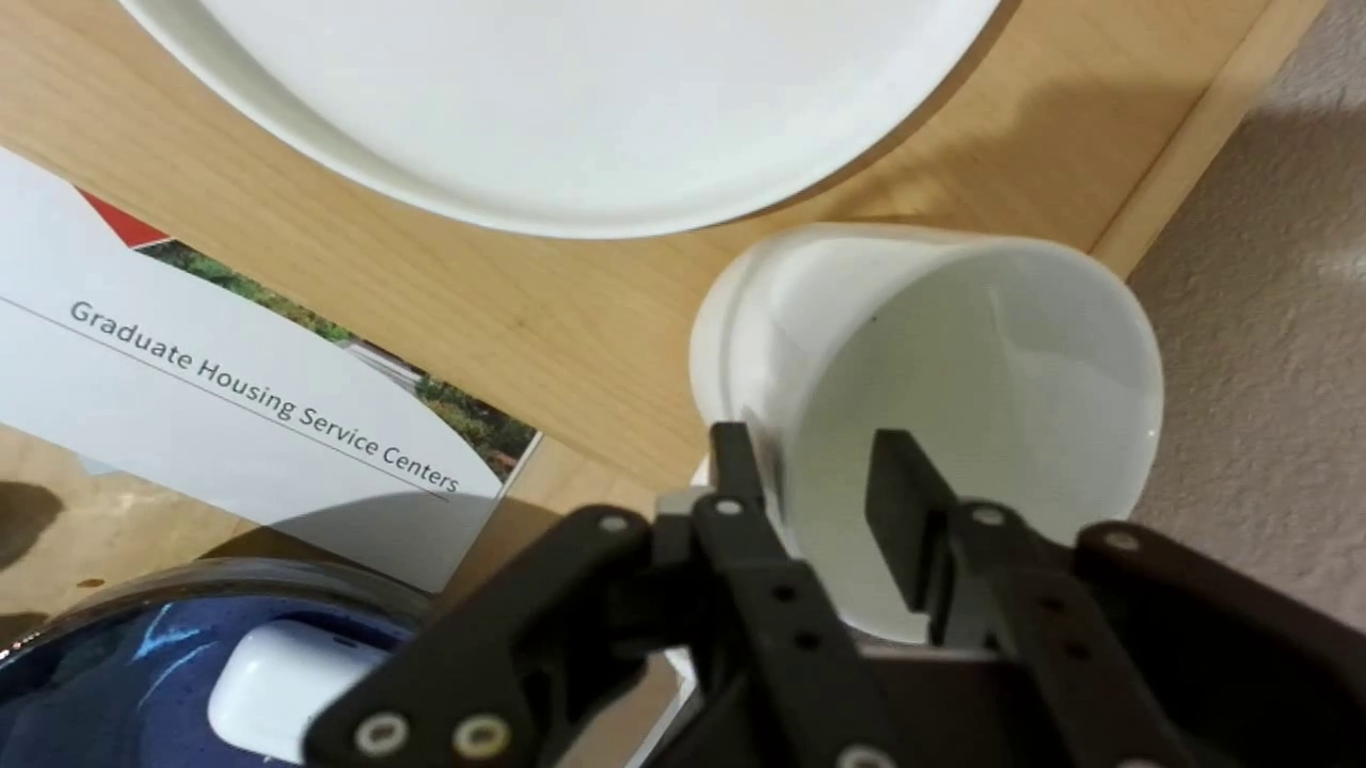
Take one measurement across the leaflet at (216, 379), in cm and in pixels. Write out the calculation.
True size ≈ 6.8 cm
Opposite edges: (155, 482), (260, 306)
Apparent size = √((260 - 155)² + (482 - 306)²) = 205 px
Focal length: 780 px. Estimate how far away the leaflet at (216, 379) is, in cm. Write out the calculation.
Depth = focal length × true size / apparent size = 780 × 6.8 / 205 = 25.9 cm
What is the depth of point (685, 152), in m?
0.227
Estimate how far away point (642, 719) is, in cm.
33.2
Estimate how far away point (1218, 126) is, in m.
0.271
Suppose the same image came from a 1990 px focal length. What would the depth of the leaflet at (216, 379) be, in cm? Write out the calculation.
Depth = focal length × true size / apparent size = 1990 × 6.8 / 205 = 66.0 cm
